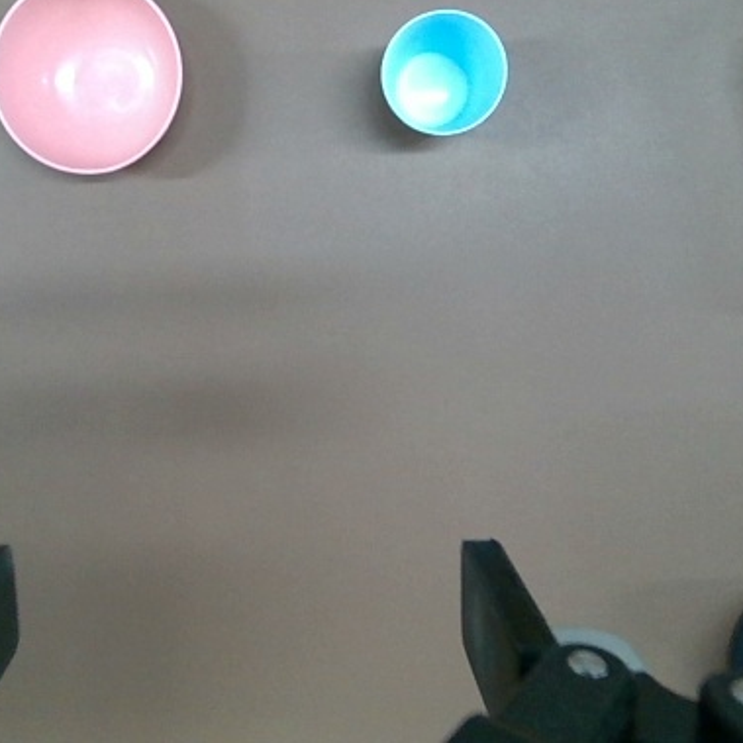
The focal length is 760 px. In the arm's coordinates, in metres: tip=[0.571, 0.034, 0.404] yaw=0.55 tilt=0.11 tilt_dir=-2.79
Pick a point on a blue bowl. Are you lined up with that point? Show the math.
Blue bowl: pixel (445, 61)
Spot straight below the gripper: (331, 303)
Gap right in the picture ≈ 0.083 m
Gap up in the picture ≈ 0.174 m
Picture right, in the arm's axes = (cos(yaw), sin(yaw)) = (cos(0.55), sin(0.55)) = (0.853, 0.523)
Picture up, in the arm's axes = (-sin(yaw), cos(yaw)) = (-0.523, 0.853)
Move = gap right · picture right + gap up · picture up = 0.083 · (0.853, 0.523) + 0.174 · (-0.523, 0.853) = (-0.020, 0.192) m
New position = tip + move = (0.571, 0.034) + (-0.020, 0.192) = (0.551, 0.226) m
Distance to move = √((-0.020)² + 0.192²) = 0.193 m
Lined up (within 0.02 m)? 0.193 ≥ 0.02, so no
